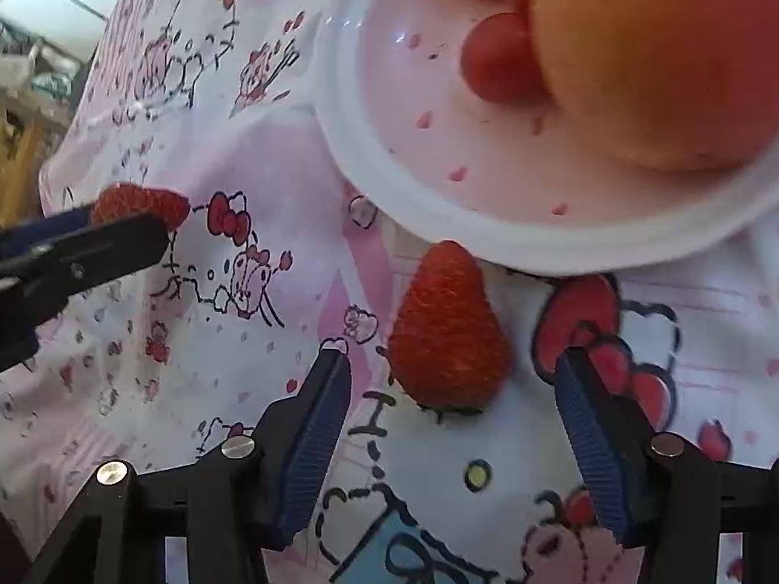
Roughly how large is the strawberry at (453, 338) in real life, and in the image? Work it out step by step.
Actual span: about 3.8 cm
Edges: (422, 404), (482, 278)
Apparent span = sqrt((482 - 422)^2 + (404 - 278)^2) = 140 px
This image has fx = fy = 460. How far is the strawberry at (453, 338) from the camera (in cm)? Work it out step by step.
Distance = focal length * actual span / apparent span = 460 * 3.8 / 140 = 12.5 cm
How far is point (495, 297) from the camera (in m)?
0.139
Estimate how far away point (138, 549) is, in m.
0.050
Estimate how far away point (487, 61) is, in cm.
14.5
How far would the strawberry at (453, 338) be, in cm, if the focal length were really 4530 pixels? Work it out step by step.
Distance = focal length * actual span / apparent span = 4530 * 3.8 / 140 = 123.0 cm
